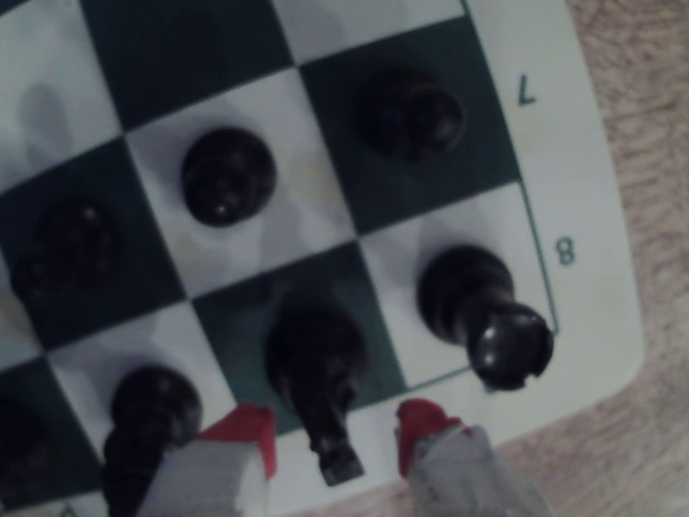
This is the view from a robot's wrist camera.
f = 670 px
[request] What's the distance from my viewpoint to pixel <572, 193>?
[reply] Approx. 14.1 cm.
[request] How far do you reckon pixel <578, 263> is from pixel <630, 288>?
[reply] Approx. 1.7 cm.
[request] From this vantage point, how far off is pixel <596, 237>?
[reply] Approx. 14.3 cm.
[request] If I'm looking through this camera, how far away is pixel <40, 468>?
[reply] Approx. 13.8 cm.
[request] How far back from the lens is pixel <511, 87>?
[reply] Approx. 13.4 cm.
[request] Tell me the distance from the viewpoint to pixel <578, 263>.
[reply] Approx. 14.5 cm.
